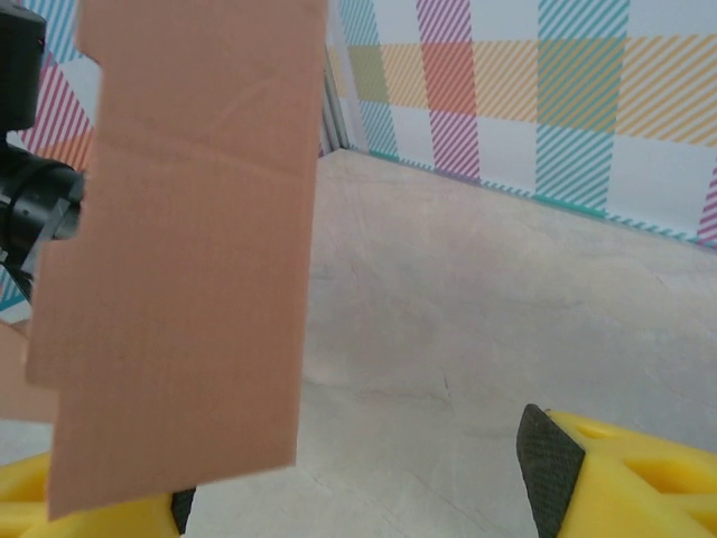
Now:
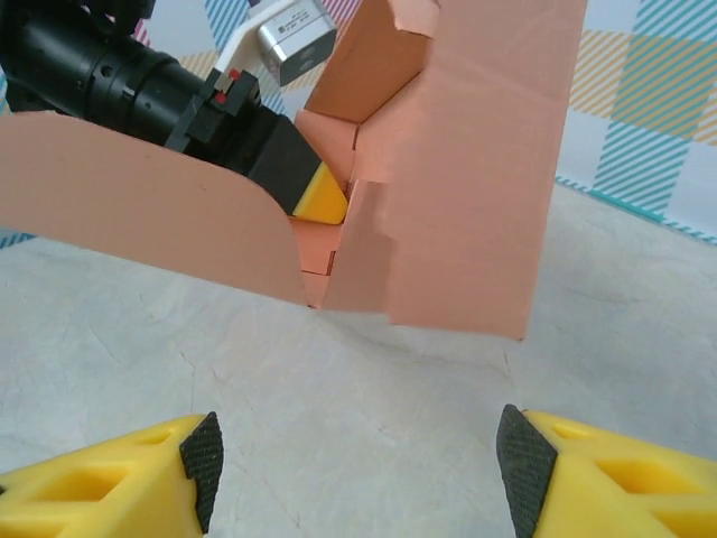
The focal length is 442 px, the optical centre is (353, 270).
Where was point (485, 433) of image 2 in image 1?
[424, 468]
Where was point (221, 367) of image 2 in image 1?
hidden
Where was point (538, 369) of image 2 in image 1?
[479, 390]
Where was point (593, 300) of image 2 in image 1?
[535, 309]
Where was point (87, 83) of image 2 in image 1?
out of view
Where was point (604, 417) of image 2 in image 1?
hidden
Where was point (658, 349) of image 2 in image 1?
[601, 351]
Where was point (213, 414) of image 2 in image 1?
on the gripper
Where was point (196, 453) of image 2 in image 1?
on the gripper
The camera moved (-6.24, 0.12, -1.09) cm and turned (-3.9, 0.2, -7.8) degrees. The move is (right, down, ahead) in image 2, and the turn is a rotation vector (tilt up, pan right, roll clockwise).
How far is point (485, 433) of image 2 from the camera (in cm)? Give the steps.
Match in image 1: (424, 468)
Lens distortion: small
Corrected for the turn = (424, 468) rotated by (3.9, -0.2, 7.8) degrees = (396, 440)
Shift in x = 396 - 485 = -89 px
Pixels from centre = 396 - 353 = 43 px
Depth = (focal length * move right - pixels from centre * move ahead) / shift = (442 * (-6.24) - 43 * (-1.09)) / (-89) = (-2758.08 - (-46.87)) / (-89) = -2711.21 / (-89) = 30.5 cm
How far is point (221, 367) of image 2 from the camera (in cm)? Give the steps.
Match in image 1: hidden, so can't triangulate
Depth by eye ~ 37.4 cm
